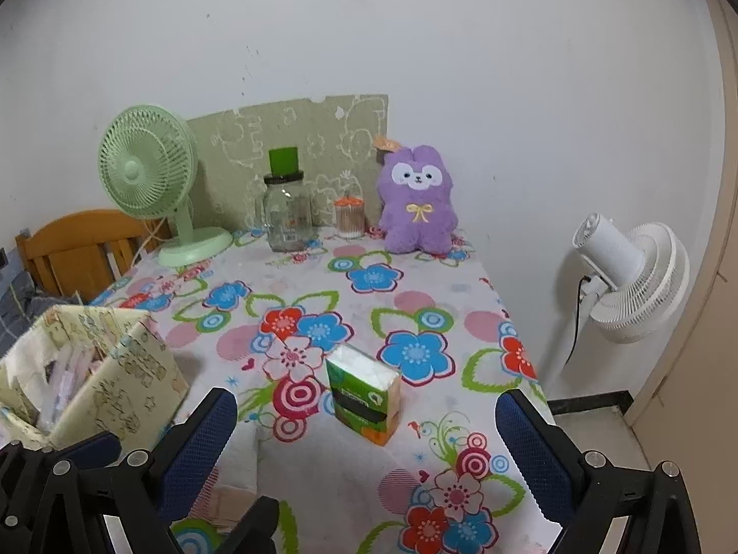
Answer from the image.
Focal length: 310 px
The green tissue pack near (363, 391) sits 20.0 cm from the camera.
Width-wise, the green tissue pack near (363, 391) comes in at 6.0 cm.
